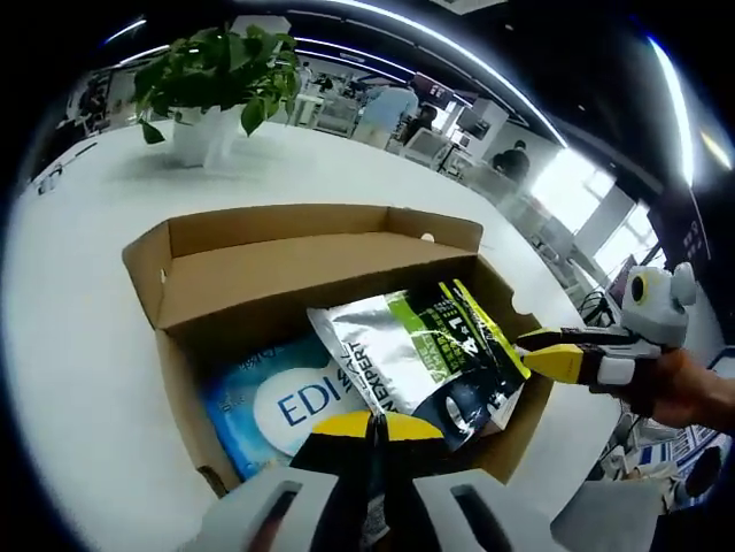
Of the pair the surface at [541, 320] and the surface at [456, 171], the one farther out is the surface at [456, 171].
Looking through the camera, the surface at [416, 286] is about 18.5 cm away.
The surface at [433, 342] appears at a camera distance of 15.8 cm.
Measured from the camera, the surface at [239, 455] is 9.6 cm away.
